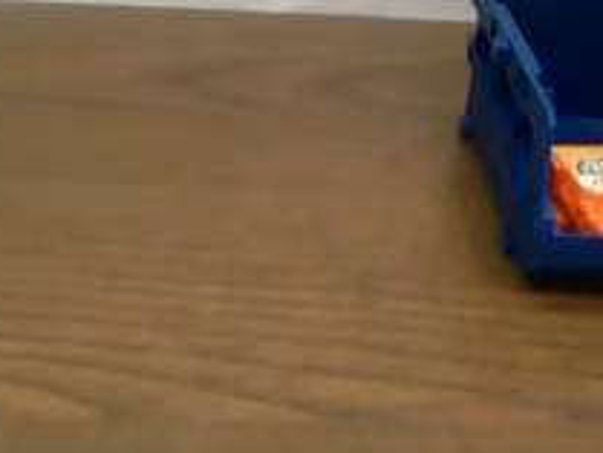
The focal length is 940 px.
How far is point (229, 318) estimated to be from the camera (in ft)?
1.181

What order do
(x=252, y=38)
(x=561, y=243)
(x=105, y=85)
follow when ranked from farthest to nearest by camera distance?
(x=252, y=38)
(x=105, y=85)
(x=561, y=243)

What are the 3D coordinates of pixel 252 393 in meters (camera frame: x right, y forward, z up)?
(-0.017, 0.329, -0.058)

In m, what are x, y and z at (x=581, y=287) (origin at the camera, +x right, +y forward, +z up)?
(0.117, 0.391, -0.025)

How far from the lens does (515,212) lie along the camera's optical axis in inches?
15.20

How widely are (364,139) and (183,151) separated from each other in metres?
0.093

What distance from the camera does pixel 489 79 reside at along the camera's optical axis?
41.9 centimetres

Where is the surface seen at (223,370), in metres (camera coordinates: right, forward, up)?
(-0.028, 0.338, -0.051)

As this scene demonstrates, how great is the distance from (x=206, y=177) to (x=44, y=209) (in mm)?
75

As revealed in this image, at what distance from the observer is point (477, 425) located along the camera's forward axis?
0.325m

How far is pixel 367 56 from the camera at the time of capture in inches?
22.04

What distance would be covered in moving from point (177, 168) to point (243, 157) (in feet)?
0.110

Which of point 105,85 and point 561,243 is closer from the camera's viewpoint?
point 561,243

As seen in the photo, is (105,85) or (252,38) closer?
(105,85)

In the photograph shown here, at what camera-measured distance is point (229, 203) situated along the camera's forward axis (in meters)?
0.423

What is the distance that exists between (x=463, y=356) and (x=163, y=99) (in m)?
0.230

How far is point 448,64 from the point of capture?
0.556 metres

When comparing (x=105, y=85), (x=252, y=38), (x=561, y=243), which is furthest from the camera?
(x=252, y=38)

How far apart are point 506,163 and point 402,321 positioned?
0.085 metres

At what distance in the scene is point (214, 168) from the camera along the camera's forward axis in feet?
1.468

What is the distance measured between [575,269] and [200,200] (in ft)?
0.542

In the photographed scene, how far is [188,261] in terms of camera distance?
0.387 metres
